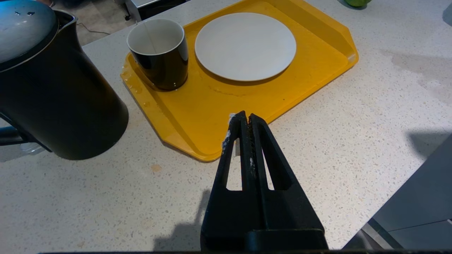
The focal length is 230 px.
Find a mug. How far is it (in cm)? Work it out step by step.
Pixel: (156, 38)
Endpoints: (146, 20), (181, 85)
Size in pixels = √((181 − 146)² + (85 − 20)²) = 74 px
Actual size ≈ 12.4 cm
Depth = focal length × actual size / size in pixels = 230 × 12.4 / 74 = 38.5 cm
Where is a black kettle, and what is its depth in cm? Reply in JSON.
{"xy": [63, 109], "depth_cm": 29.6}
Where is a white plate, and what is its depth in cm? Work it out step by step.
Pixel: (245, 44)
Endpoints: (195, 46), (296, 46)
Size in pixels = 296 − 195 = 101 px
Actual size ≈ 21.1 cm
Depth = focal length × actual size / size in pixels = 230 × 21.1 / 101 = 48.0 cm
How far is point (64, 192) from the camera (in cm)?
35.2
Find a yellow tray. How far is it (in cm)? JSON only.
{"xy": [187, 112], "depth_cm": 41.7}
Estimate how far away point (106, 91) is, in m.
0.36
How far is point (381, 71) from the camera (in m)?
0.46
